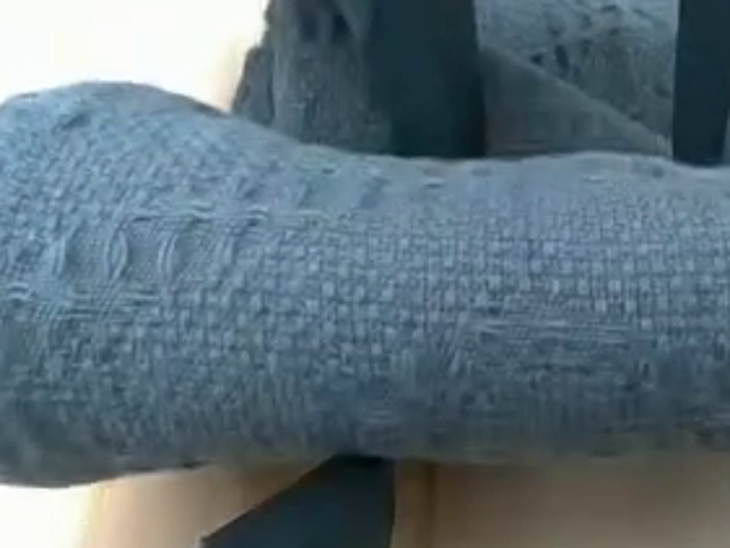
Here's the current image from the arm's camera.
[request] From where this photo was taken, how far away is the surface at (164, 328), in cm? Answer in a sentence.
[reply] In this image, the depth of the surface at (164, 328) is roughly 9.7 cm.
[request] So how far is the surface at (349, 232) from the surface at (151, 32), in cm? Answer in a sentence.
[reply] The segment joining the surface at (349, 232) and the surface at (151, 32) has a length of 14.4 cm.
[request] Which one is more in the foreground, the surface at (336, 403) or the surface at (151, 32)? Answer in a sentence.
[reply] Measured from the camera, the closer of the surface at (336, 403) and the surface at (151, 32) is the surface at (336, 403).
[request] Please tell me the depth of the surface at (258, 383) as seen from the camera. Give it in cm. Answer in a sentence.
[reply] Relative to the camera, the surface at (258, 383) sits at a depth of 9.4 cm.
[request] For this image, determine the depth of the surface at (349, 232). Give it in cm. Answer in a sentence.
[reply] From the lens, the surface at (349, 232) is about 9.6 cm away.
